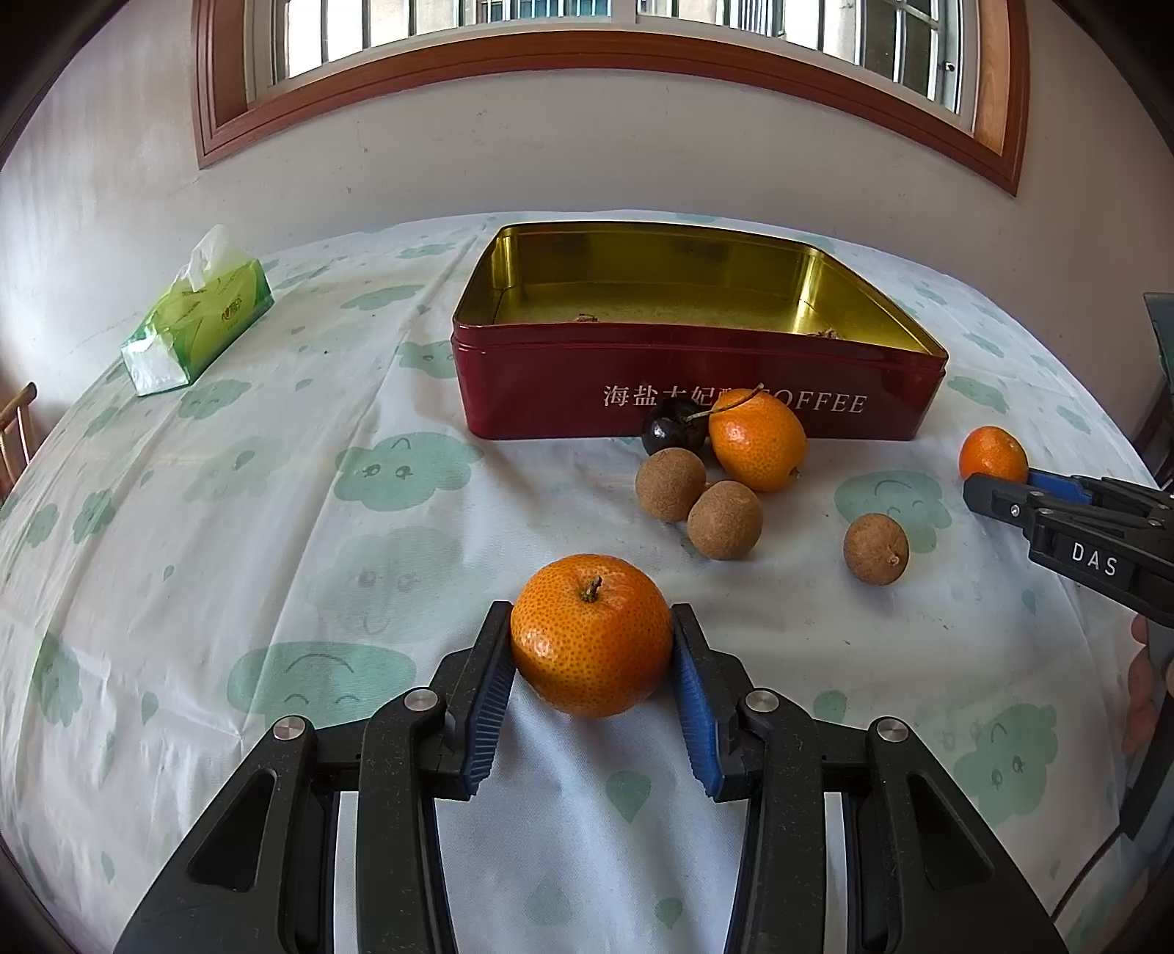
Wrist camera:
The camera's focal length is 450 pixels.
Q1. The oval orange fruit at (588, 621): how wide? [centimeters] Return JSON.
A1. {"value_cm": 4}

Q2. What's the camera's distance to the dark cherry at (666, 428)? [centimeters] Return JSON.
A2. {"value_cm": 16}

